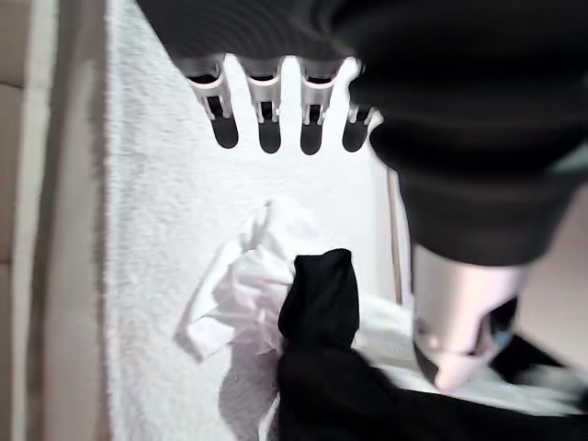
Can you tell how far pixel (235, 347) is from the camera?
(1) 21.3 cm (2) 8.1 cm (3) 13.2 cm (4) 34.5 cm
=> 4
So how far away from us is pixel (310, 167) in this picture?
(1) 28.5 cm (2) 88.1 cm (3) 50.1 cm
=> 3
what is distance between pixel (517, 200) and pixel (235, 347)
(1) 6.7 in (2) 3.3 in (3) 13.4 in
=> 3
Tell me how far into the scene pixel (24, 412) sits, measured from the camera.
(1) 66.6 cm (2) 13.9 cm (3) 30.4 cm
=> 3
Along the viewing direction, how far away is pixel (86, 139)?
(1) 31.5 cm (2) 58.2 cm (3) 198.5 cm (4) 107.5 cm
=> 1
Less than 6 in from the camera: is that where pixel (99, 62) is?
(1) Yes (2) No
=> 2
